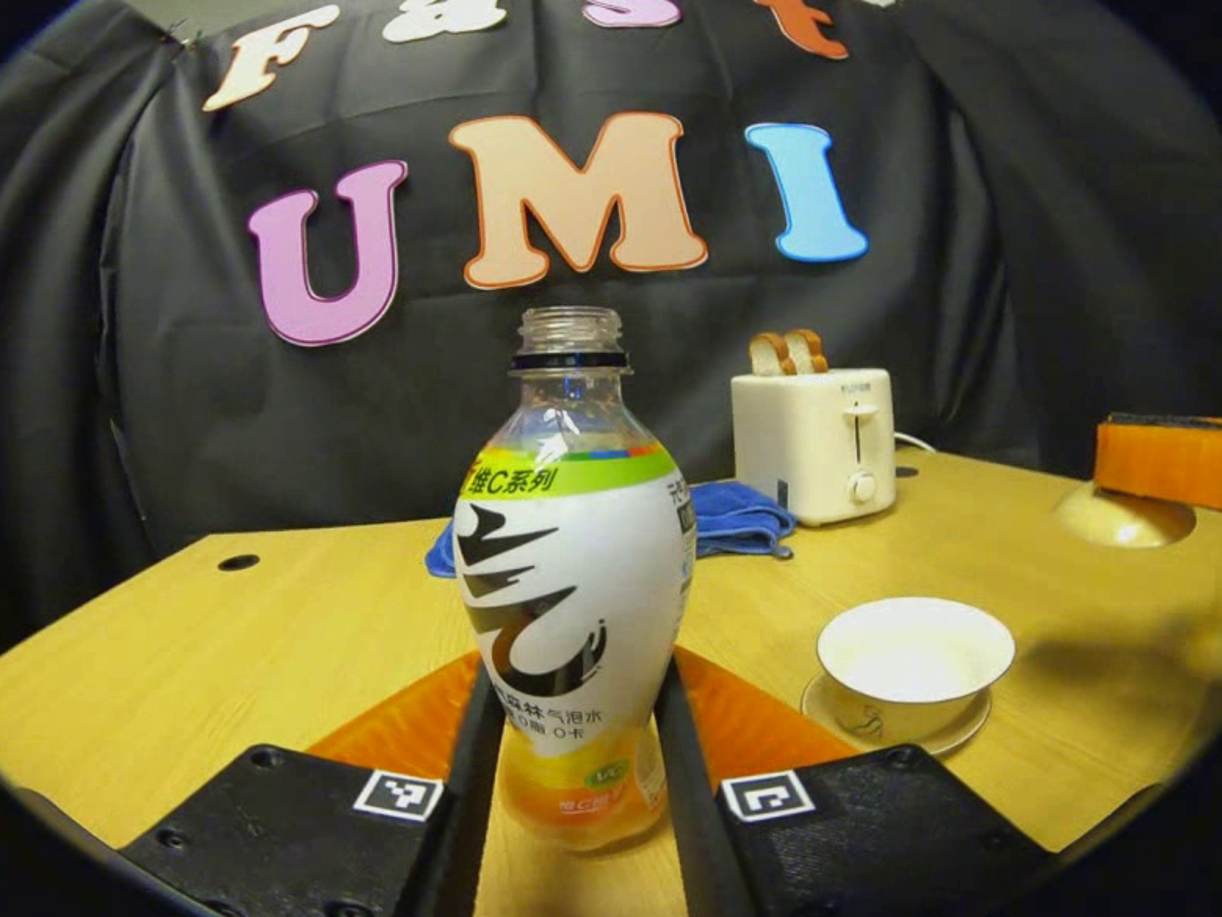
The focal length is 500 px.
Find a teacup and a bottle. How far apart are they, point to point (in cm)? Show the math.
Teacup: pixel (887, 703), depth ~ 11.2 cm
Bottle: pixel (574, 514), depth ~ 9.3 cm
Offset in the image plane ~ 12.2 cm
Depth offset = 11.2 - 9.3 = 1.9 cm
Straight-line distance = sqrt(offset in the image plane**2 + depth offset**2) = sqrt(12.2**2 + 1.9**2) = 12.3 cm
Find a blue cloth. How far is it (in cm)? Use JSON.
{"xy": [741, 518], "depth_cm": 44.8}
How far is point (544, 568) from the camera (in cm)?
9.2
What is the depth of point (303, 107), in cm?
61.6
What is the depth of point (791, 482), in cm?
45.1
